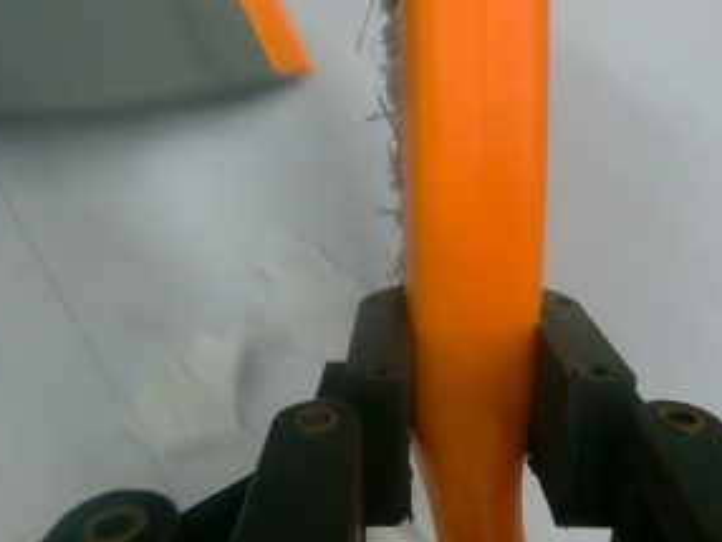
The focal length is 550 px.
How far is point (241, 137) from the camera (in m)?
0.217
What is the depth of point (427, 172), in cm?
8.5
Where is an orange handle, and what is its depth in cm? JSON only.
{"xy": [473, 44], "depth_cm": 8.0}
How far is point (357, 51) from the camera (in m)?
0.227
